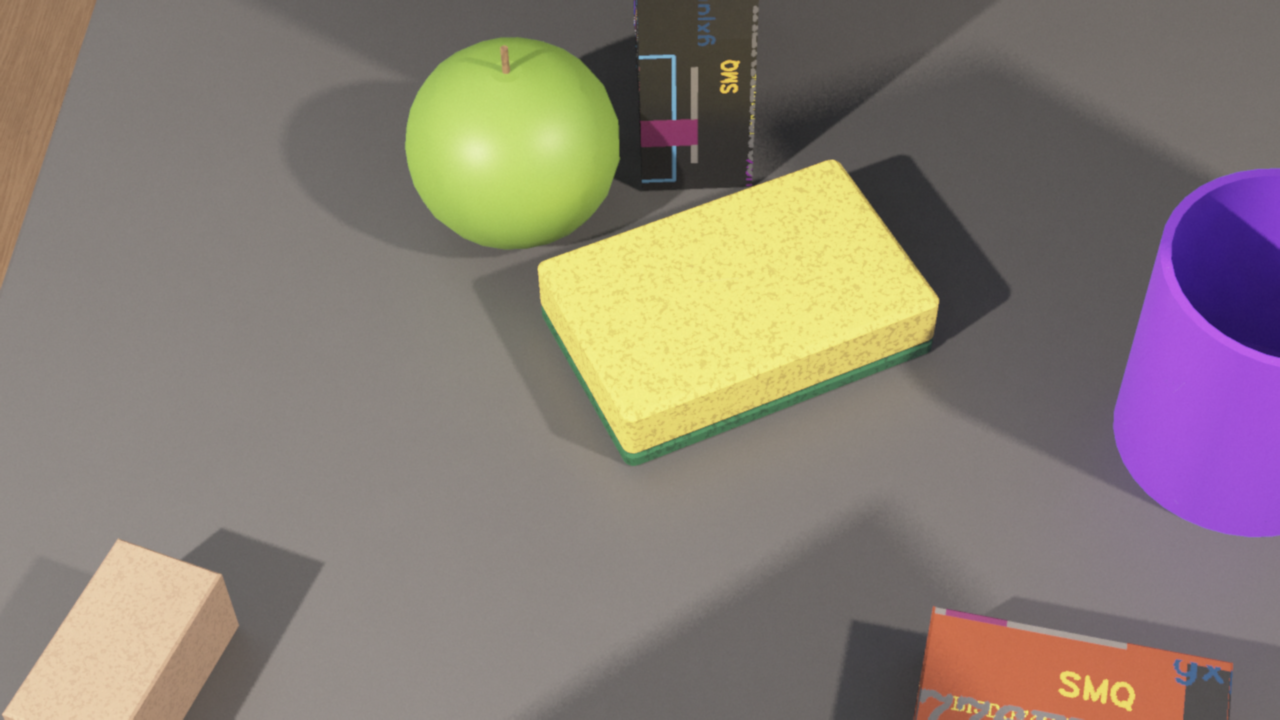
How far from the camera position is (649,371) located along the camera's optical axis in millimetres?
627

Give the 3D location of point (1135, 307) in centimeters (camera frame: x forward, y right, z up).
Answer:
(67.4, 16.4, 1.7)

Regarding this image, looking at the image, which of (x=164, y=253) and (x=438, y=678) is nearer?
(x=438, y=678)

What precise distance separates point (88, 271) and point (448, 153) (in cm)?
13.8

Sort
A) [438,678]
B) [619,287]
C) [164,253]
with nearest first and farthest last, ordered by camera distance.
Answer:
[438,678] → [619,287] → [164,253]

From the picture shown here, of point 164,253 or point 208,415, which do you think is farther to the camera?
point 164,253

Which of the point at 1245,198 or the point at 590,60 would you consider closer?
the point at 1245,198

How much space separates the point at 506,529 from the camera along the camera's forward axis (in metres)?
0.623

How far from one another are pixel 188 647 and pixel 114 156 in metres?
0.225

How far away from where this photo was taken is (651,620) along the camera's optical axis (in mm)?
602

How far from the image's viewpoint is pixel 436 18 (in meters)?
0.768

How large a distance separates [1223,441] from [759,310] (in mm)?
147

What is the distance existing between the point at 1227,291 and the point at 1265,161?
95mm

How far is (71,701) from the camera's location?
0.555 meters

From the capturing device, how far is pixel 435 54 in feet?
2.479

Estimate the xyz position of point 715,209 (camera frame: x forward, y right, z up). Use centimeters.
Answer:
(66.9, 2.5, 5.0)

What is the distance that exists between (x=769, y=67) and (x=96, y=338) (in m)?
0.260

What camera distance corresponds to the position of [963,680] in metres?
0.560

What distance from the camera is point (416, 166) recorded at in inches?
26.17

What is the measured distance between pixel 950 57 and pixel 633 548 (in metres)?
0.244

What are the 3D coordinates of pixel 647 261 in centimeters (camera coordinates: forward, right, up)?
(65.5, 0.2, 3.2)

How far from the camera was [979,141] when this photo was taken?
72.3 cm

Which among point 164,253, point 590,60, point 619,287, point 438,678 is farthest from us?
point 590,60
